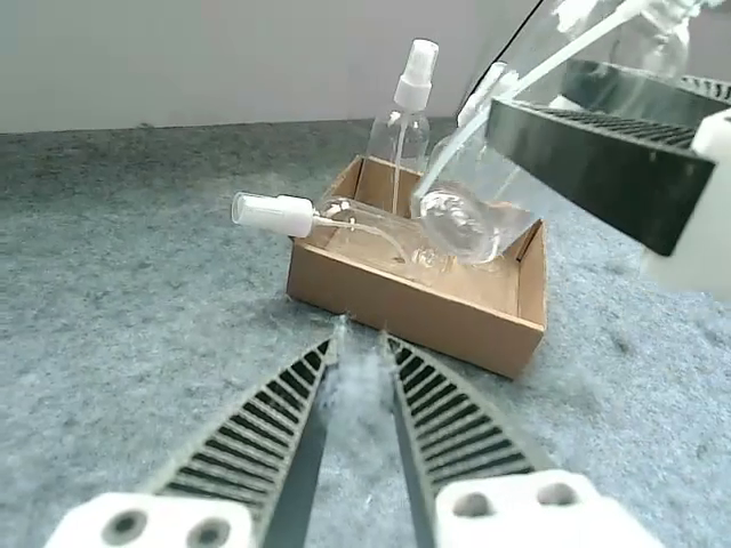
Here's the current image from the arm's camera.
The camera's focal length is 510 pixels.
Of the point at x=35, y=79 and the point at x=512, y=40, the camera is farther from the point at x=512, y=40.
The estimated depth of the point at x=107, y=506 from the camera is 7.5 cm.
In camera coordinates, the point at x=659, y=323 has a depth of 40.3 cm.
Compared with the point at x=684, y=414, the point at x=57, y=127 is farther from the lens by 9.4 cm.
